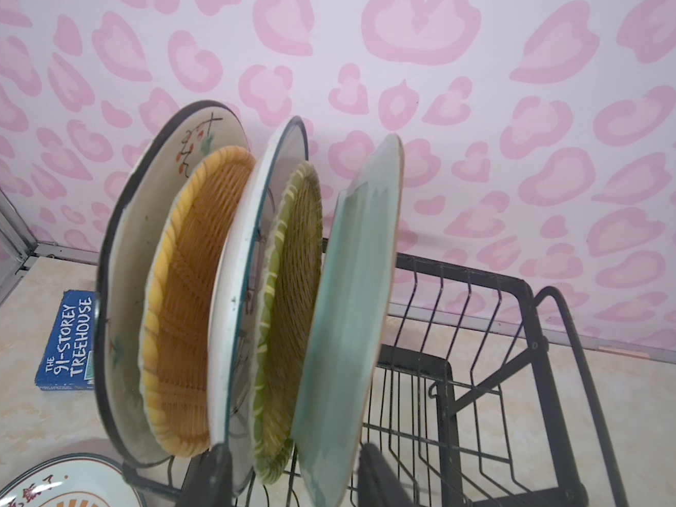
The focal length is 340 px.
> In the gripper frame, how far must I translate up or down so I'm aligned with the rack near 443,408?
The TCP, moving up or down in the gripper's frame to center on the rack near 443,408, needs to go 0.253 m down.
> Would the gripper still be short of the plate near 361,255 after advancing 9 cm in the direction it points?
nope
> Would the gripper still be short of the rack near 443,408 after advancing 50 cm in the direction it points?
nope
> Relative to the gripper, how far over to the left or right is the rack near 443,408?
Just about 0.194 m right.
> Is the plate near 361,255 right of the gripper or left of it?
Right, I think.
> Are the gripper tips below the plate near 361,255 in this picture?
Yep.
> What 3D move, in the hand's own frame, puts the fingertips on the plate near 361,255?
Shift 0.028 m right, 0.034 m up and 0.055 m forward.
